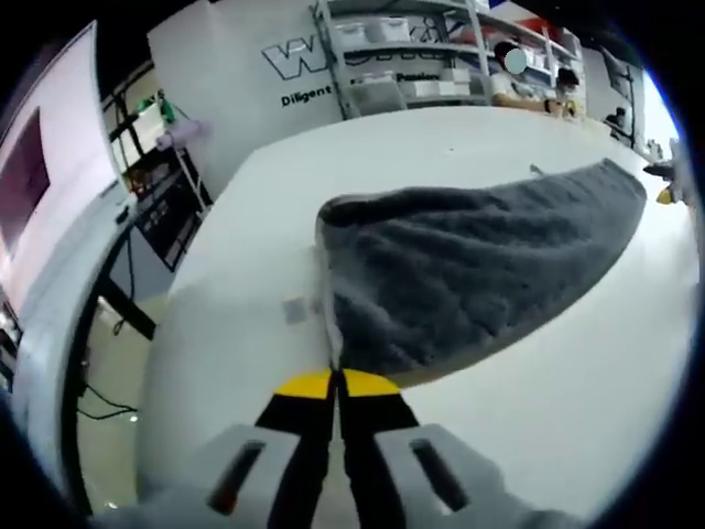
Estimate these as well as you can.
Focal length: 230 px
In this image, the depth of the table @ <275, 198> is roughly 37.0 cm.
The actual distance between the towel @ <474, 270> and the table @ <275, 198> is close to 33.0 cm.
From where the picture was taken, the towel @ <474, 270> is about 14.0 cm away.
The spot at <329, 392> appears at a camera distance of 9.2 cm.
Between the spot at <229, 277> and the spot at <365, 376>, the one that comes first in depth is the spot at <365, 376>.
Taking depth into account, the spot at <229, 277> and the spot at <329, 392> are 20.7 cm apart.
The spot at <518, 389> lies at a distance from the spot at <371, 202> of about 19.3 cm.
